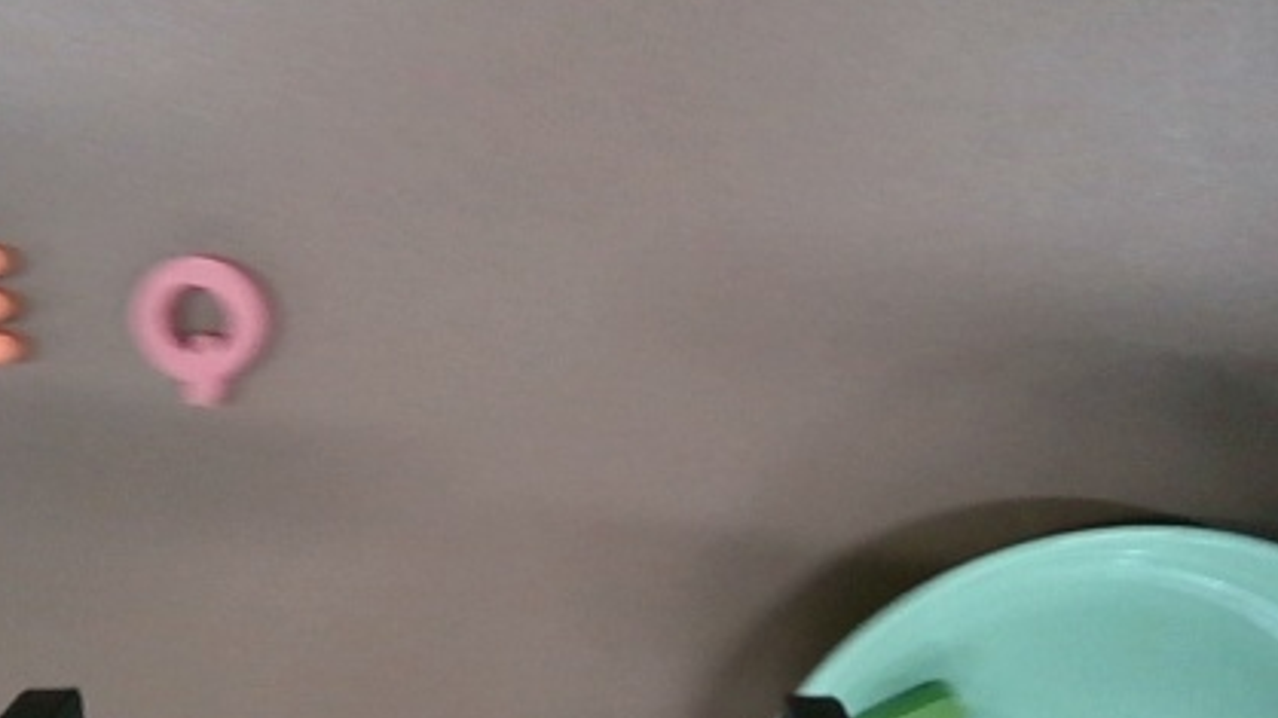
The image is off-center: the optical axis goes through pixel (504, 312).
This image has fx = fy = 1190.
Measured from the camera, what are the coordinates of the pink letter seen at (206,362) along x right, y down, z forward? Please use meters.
(-0.077, 0.013, 0.307)
